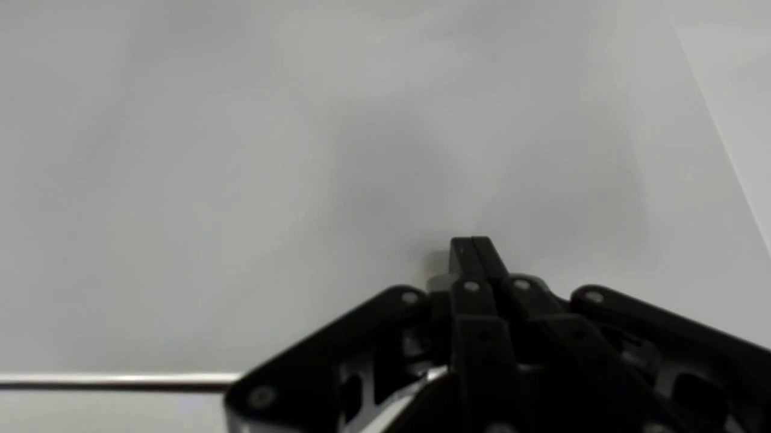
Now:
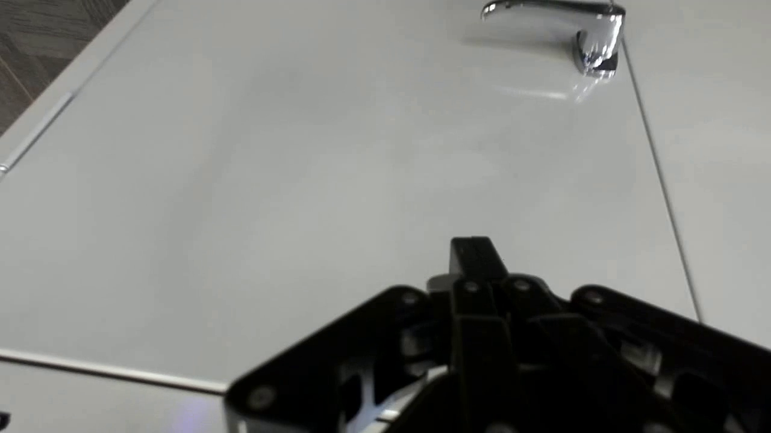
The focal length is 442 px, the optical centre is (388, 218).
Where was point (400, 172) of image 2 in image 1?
[361, 107]
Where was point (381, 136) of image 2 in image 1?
[335, 66]
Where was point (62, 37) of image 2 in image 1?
out of view
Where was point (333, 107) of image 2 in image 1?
[275, 38]
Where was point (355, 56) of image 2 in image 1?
out of view
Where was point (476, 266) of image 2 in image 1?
on the gripper
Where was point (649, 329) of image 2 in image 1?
on the gripper
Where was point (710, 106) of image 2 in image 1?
out of view
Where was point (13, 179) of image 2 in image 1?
out of view
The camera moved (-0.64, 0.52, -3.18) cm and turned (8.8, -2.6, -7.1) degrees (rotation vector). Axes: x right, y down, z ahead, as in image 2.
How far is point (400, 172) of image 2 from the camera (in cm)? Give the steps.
Match in image 1: (361, 107)
Lens distortion: small
With the camera's turn undone = (361, 107) rotated by (-8.8, 2.6, 7.1) degrees = (391, 176)
Parallax in x = 391 - 400 = -9 px, too small to triangulate
Depth by eye ≈ 30.7 cm
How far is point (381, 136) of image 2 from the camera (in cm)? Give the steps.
Match in image 1: (335, 66)
Lens distortion: small
With the camera's turn undone = (335, 66) rotated by (-8.8, 2.6, 7.1) degrees = (371, 135)
Parallax in x = 371 - 381 = -10 px
Pixels from centre = 371 - 388 = -17 px
Depth = (focal length · move right - pixels from centre · move ahead) / parallax = (442 · (-0.64) - (-17) · (-3.18)) / (-10) = (-282.88 - 54.06) / (-10) = -336.94 / (-10) = 33.7 cm
